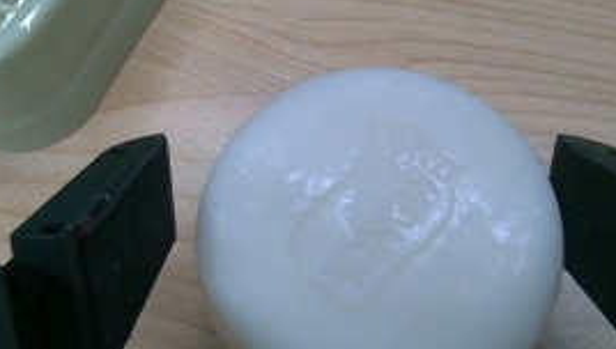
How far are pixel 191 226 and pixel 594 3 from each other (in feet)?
0.439

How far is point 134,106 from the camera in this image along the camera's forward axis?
14.0 cm

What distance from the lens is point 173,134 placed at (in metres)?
0.136

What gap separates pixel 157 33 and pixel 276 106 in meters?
0.078

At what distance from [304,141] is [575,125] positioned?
87 mm

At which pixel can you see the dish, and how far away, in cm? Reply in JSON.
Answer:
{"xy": [63, 90], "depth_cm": 12.8}

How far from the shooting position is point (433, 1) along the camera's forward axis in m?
0.151

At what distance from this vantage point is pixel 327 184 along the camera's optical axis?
7.6cm

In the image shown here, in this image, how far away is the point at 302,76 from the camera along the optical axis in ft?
0.463

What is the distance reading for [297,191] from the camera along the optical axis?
0.077 metres

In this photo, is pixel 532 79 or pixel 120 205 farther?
pixel 532 79

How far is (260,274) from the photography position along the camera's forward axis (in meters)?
0.082

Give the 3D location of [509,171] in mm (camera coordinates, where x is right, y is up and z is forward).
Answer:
(33, 1, 82)

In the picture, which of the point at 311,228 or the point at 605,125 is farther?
the point at 605,125

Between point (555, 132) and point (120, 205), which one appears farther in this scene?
point (555, 132)

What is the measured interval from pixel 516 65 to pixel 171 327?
0.113 m

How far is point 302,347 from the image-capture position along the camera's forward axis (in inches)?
3.08

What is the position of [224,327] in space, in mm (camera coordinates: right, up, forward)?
(-13, -23, 78)
